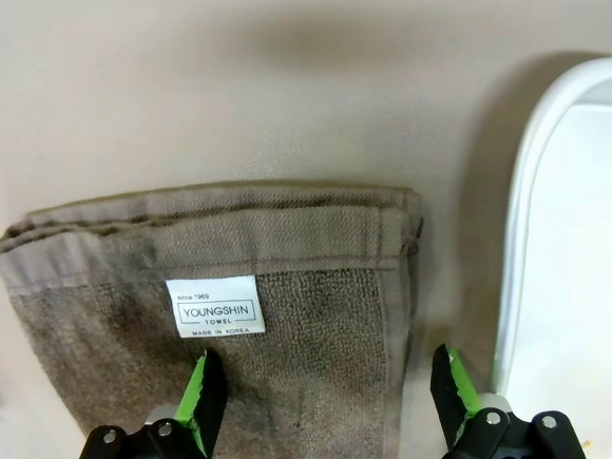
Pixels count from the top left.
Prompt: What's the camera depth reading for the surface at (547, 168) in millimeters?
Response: About 118 millimetres from the camera.

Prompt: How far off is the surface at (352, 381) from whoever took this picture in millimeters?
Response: Somewhere near 137 millimetres.

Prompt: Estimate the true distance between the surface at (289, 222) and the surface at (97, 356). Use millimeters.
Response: My estimate is 100 millimetres.

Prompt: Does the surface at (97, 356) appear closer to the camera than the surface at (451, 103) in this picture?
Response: No.

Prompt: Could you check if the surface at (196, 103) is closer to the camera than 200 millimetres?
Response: Yes.

